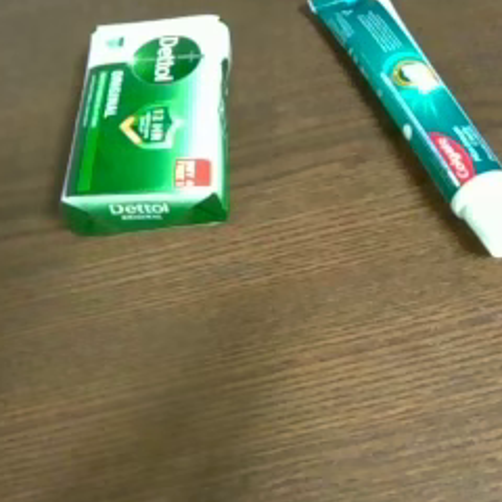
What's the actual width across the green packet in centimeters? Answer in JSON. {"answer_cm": 5.6}
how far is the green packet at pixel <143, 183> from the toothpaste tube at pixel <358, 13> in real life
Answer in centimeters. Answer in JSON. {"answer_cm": 12.4}
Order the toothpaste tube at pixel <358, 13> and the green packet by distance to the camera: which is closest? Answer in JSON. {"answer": "green packet"}
